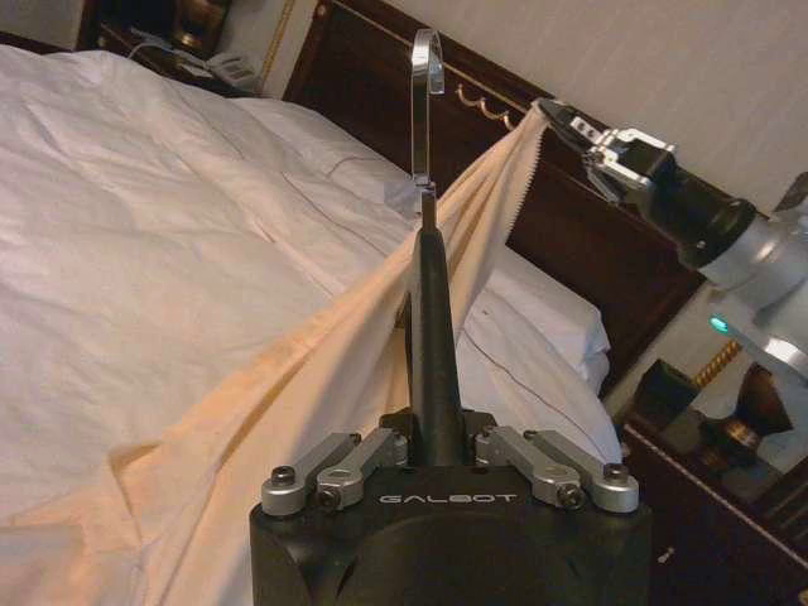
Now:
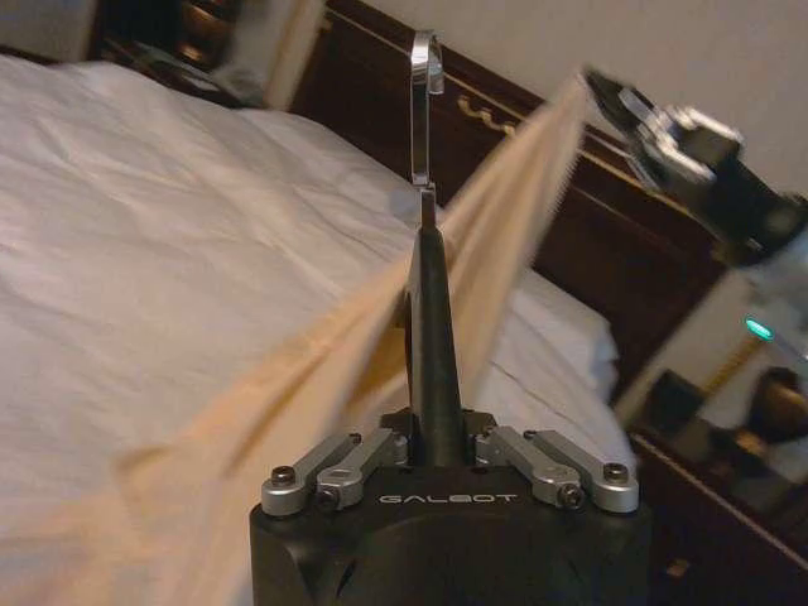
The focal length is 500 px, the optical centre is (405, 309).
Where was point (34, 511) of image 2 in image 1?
[25, 502]
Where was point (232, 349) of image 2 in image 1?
[223, 340]
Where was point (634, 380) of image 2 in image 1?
[626, 371]
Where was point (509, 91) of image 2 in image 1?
[506, 80]
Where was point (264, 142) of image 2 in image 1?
[259, 131]
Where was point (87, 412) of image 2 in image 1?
[78, 404]
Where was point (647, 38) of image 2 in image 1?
[644, 27]
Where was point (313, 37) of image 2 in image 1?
[309, 23]
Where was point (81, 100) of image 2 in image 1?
[73, 88]
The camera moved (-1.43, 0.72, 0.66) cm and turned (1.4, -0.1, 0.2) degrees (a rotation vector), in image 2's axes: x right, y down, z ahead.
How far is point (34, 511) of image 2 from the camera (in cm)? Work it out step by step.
In image 1: (25, 502)
Lens distortion: small
Corrected for the turn = (25, 502) rotated by (-1.4, 0.1, -0.2) degrees = (23, 517)
Shift in x = 23 - 34 = -11 px
Pixels from centre = 23 - 405 = -382 px
Depth = (focal length * move right - pixels from centre * move ahead) / shift = (500 * (-1.43) - (-382) * 0.66) / (-11) = (-715 - (-252.12)) / (-11) = -462.88 / (-11) = 42.1 cm
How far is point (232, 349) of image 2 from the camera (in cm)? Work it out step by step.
In image 1: (223, 340)
Lens distortion: small
Corrected for the turn = (223, 340) rotated by (-1.4, 0.1, -0.2) degrees = (224, 353)
Shift in x = 224 - 232 = -8 px, too small to triangulate
Depth ≈ 74.4 cm
